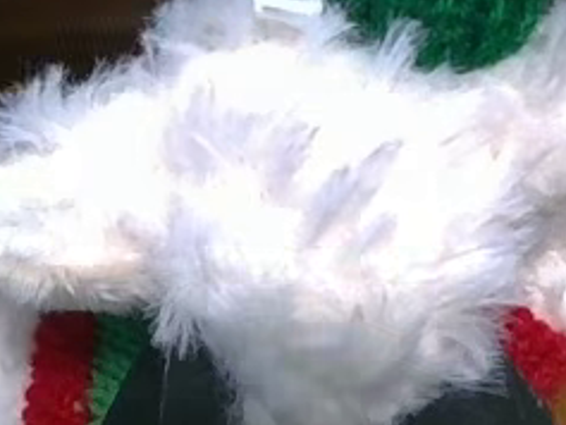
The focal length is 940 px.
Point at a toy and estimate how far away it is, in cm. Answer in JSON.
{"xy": [347, 182], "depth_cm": 7.5}
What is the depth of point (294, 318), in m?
0.071
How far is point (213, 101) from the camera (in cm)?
8.3
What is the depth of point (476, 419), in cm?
7.7
